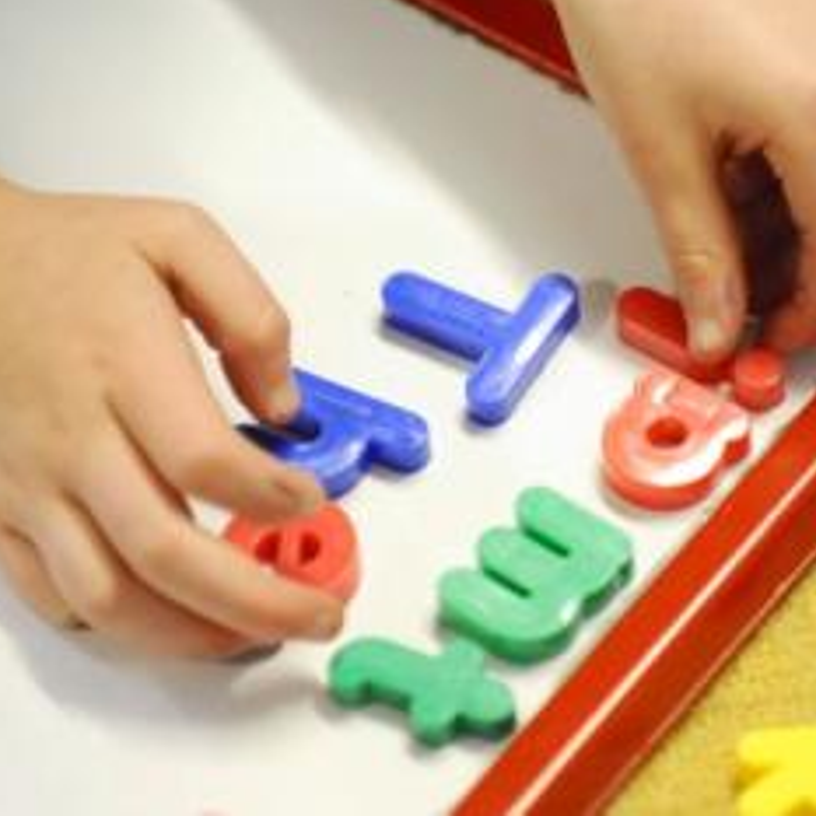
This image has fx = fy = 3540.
Need depth of the red plastic letter at (670, 443) from the camera. Answer: 63.3 cm
Give an estimate of the distance between point (152, 649) and the red plastic letter at (670, 443). Answer: 10.0 cm
Is point (614, 302) less than 50 cm away from where the picture was taken? Write 1 for yes and 0 for no. Answer: 0
What's the as-the-crow-flies distance from point (614, 302) to point (8, 313)? Answer: 11.3 cm
please estimate depth for point (183, 681) Answer: 61.1 cm
Given 95 cm, is point (152, 649) nearer the camera than that? Write 1 for yes and 0 for no. Answer: 1
Quick one: depth of point (8, 313)? Answer: 61.2 cm
